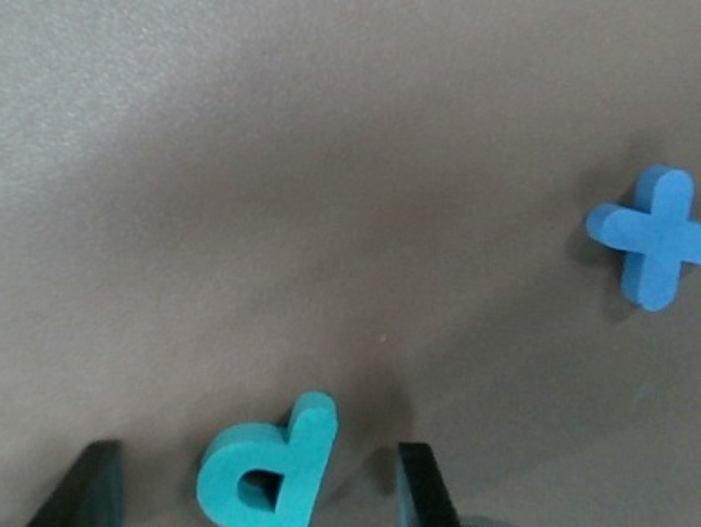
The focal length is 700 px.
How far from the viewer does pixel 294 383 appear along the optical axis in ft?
0.50

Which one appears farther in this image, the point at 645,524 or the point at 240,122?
the point at 645,524

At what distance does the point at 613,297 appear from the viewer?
159mm

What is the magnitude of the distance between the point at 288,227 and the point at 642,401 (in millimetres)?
89

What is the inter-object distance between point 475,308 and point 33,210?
0.310ft

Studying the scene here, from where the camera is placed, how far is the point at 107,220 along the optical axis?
0.14m

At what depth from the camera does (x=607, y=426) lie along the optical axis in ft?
0.54

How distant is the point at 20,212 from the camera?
5.38 inches

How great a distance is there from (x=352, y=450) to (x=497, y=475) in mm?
34

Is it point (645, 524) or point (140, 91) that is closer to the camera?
point (140, 91)

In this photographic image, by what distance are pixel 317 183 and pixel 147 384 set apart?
5.6 centimetres

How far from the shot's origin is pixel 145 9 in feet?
0.43

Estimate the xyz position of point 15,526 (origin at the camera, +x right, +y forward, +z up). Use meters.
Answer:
(-0.072, 0.150, -0.057)

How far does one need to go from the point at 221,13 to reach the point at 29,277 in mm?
66

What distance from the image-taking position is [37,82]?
0.433 ft

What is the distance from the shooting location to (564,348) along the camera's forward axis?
0.16m

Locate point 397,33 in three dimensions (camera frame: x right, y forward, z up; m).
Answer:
(0.009, 0.140, 0.047)

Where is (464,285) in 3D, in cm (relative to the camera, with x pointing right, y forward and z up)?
(2.4, 15.3, -0.4)

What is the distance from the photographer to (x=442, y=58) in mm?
142

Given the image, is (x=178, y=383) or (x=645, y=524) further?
(x=645, y=524)

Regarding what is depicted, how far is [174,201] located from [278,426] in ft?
0.17
